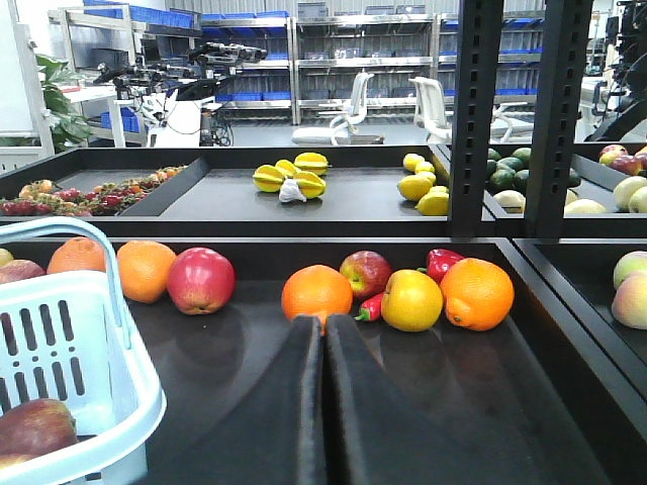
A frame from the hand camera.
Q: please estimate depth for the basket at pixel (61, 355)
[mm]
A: 506 mm
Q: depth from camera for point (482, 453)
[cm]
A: 46.9 cm
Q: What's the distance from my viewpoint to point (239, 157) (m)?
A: 1.597 m
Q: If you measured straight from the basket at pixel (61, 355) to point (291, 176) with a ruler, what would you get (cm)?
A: 89.0 cm
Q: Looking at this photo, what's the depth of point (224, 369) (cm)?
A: 60.6 cm
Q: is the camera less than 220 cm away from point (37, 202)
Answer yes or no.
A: yes
